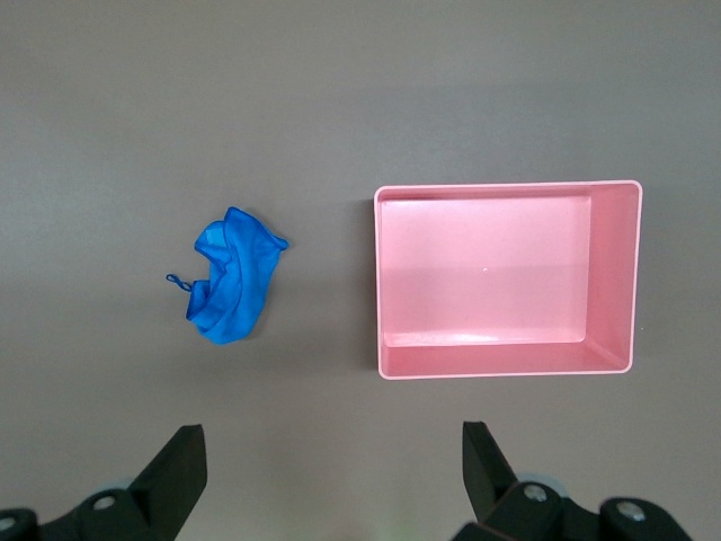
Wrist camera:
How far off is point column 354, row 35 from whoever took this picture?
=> 0.586 m
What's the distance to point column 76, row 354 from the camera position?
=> 0.659 m
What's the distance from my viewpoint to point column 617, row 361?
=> 0.557 m
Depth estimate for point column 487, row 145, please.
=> 0.605 m
